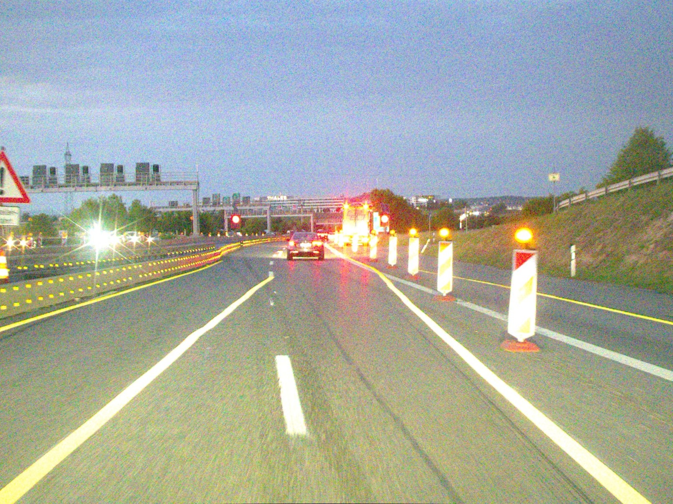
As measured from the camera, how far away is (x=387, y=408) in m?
12.0

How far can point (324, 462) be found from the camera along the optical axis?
9.28 m

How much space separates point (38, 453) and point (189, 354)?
289 inches

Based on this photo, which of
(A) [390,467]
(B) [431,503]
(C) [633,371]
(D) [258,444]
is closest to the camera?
(B) [431,503]

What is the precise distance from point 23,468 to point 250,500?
178 centimetres

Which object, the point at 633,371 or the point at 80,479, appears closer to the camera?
the point at 80,479

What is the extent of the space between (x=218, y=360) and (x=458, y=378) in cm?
304

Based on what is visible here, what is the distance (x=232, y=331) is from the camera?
20.9m

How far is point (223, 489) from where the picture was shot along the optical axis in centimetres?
830

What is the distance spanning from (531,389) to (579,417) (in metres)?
1.81

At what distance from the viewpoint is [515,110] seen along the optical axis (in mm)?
18099

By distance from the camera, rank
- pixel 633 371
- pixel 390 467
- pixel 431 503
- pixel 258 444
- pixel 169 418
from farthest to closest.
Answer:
pixel 633 371 > pixel 169 418 > pixel 258 444 > pixel 390 467 > pixel 431 503

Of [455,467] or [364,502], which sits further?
[455,467]

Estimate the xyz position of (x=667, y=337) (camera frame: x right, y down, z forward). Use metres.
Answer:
(4.65, 1.19, 20.31)

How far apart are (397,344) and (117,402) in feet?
23.0

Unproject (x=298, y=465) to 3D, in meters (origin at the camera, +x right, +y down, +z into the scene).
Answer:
(-0.24, 1.34, 9.11)

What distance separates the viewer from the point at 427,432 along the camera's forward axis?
10.6m

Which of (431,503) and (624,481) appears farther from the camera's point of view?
(624,481)

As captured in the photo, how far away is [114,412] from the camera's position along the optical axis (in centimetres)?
1164

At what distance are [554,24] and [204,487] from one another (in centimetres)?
1087

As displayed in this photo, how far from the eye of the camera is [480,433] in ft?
35.0

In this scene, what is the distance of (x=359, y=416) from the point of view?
37.8 feet

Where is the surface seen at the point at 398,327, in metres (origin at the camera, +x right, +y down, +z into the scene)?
(0.95, 1.14, 21.86)
